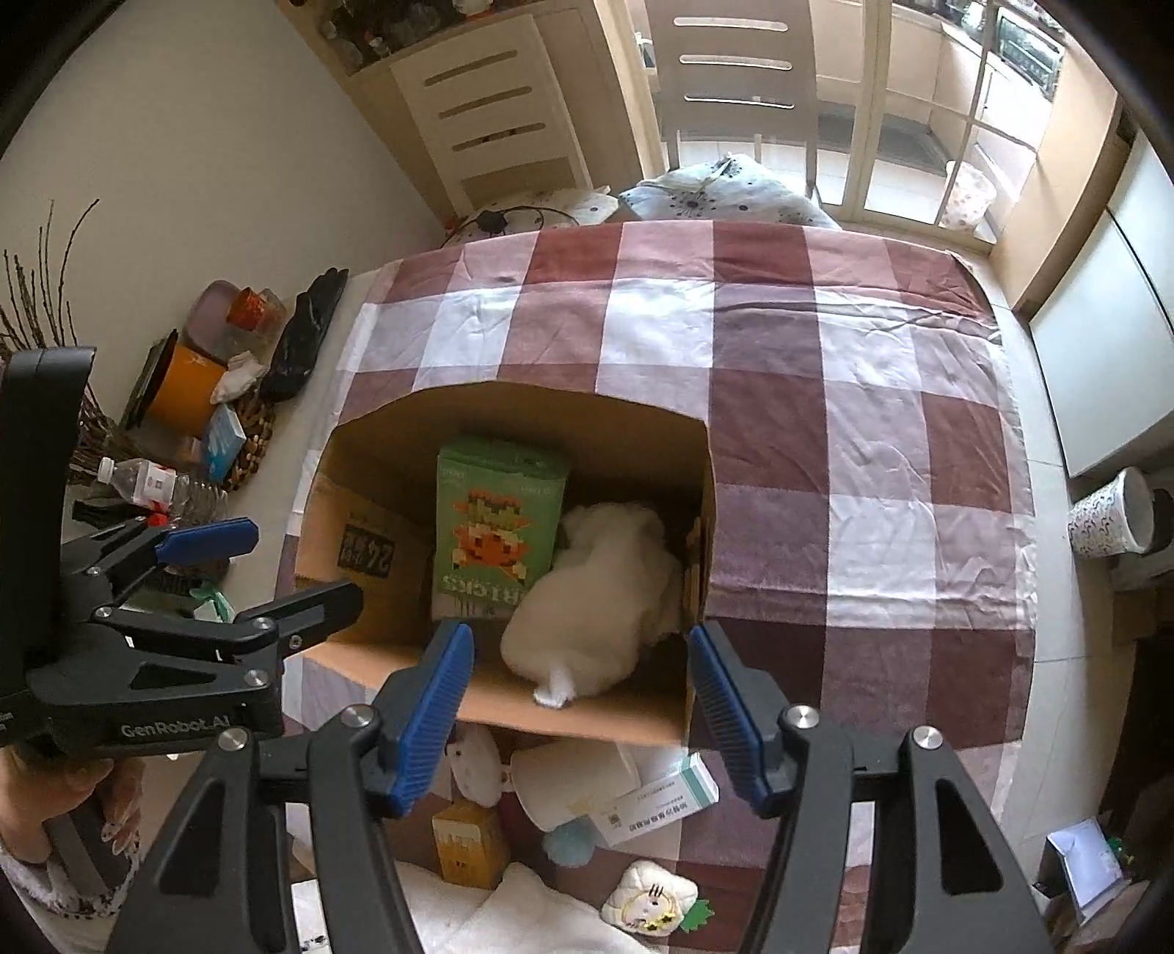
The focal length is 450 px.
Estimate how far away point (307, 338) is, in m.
0.540
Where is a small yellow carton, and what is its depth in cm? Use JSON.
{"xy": [465, 843], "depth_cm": 26.4}
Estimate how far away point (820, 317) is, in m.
0.342
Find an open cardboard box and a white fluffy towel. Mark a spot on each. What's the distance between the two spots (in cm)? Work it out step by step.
Open cardboard box: at (382, 456), depth ≈ 28.4 cm
White fluffy towel: at (594, 595), depth ≈ 24.4 cm
Difference across the image ≈ 16.4 cm
Depth difference = 28.4 - 24.4 = 4.0 cm
Straight-line distance = √(difference across the image² + depth difference²) = √(16.4² + 4.0²) = 16.9 cm
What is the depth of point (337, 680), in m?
0.417
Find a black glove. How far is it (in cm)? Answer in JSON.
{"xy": [301, 330], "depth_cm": 54.9}
